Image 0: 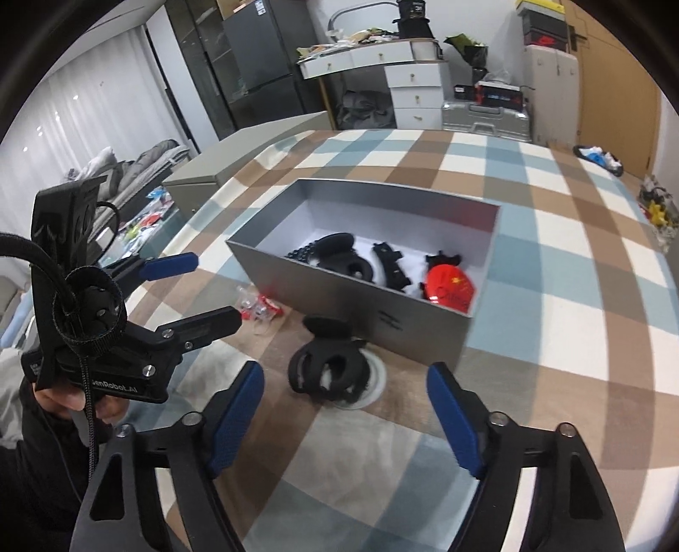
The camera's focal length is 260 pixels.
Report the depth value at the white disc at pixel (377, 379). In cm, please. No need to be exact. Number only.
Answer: 16
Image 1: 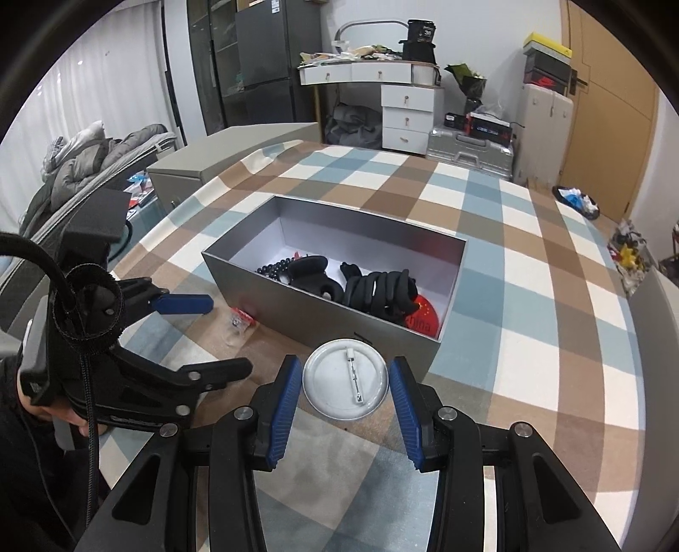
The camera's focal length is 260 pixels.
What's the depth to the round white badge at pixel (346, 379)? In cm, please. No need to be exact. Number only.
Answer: 12
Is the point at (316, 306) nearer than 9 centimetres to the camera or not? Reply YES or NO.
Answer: NO
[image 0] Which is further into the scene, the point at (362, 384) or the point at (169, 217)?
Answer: point at (169, 217)
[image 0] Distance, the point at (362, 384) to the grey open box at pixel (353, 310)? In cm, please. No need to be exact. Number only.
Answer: 4
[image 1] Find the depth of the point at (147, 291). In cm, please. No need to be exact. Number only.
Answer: 18
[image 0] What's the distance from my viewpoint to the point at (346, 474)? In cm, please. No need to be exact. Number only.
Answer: 13
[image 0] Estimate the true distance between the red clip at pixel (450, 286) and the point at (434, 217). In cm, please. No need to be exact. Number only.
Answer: 6
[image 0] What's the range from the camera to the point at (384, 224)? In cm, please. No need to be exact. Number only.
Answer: 22
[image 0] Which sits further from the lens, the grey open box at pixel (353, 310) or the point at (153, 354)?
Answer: grey open box at pixel (353, 310)
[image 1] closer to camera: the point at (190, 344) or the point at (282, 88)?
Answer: point at (190, 344)
